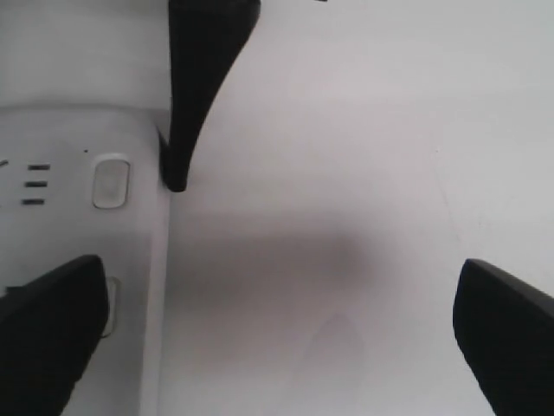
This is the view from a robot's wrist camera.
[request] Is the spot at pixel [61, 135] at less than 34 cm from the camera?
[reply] yes
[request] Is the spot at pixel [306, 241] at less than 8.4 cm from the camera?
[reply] no
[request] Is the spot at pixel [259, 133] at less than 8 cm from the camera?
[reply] no
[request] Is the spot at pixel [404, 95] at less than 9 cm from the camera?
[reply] no
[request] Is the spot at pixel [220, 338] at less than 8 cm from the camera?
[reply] no
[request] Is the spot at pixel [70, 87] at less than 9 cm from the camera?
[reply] no
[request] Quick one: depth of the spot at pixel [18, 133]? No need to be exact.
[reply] ~15 cm
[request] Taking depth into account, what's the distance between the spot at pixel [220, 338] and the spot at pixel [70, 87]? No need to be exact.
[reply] ~12 cm
